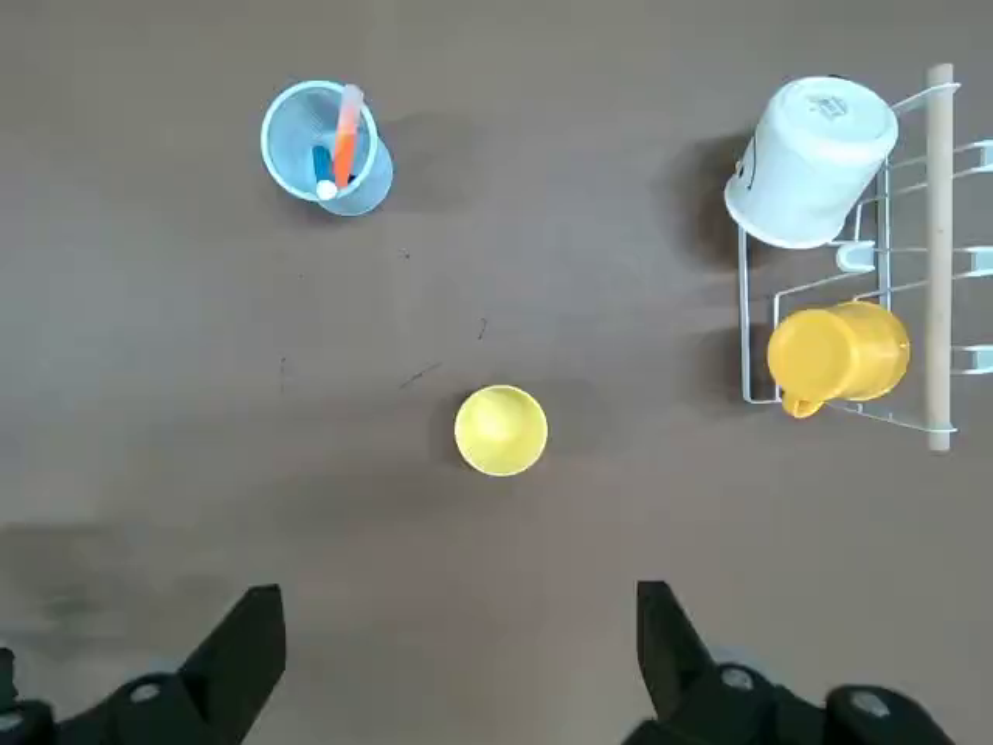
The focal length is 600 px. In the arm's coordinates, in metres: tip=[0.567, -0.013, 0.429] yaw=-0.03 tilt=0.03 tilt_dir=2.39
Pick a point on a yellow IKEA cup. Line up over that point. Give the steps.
Yellow IKEA cup: at (846, 349)
Going straight down, the gripper lands at: (501, 396)
Offset right in the image ≈ 0.238 m
Offset up in the image ≈ 0.045 m
Image right, in the arm's axes = (cos(yaw), sin(yaw)) = (cos(-0.03), sin(-0.03)) = (1.000, -0.030)
Image up, in the arm's axes = (-sin(yaw), cos(yaw)) = (0.030, 1.000)
Move = offset right × image right + offset up × image up = 0.238 × (1.000, -0.030) + 0.045 × (0.030, 1.000) = (0.239, 0.038) m
Goal = tip + move = (0.567, -0.013) + (0.239, 0.038) = (0.806, 0.025) m
Distance to move = √(0.239² + 0.038²) = 0.242 m
Lined up already (within 0.02 m)? 0.242 ≥ 0.02, so no
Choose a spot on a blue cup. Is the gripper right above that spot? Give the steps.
Blue cup: at (301, 117)
Going straight down, the gripper lands at: (501, 396)
Offset right in the image ≈ -0.159 m
Offset up in the image ≈ 0.233 m
Image right, in the arm's axes = (cos(yaw), sin(yaw)) = (cos(-0.03), sin(-0.03)) = (1.000, -0.030)
Image up, in the arm's axes = (-sin(yaw), cos(yaw)) = (0.030, 1.000)
Move = offset right × image right + offset up × image up = -0.159 × (1.000, -0.030) + 0.233 × (0.030, 1.000) = (-0.152, 0.238) m
Goal = tip + move = (0.567, -0.013) + (-0.152, 0.238) = (0.415, 0.225) m
Distance to move = √((-0.152)² + 0.238²) = 0.282 m
Lined up (within 0.02 m)? 0.282 ≥ 0.02, so no
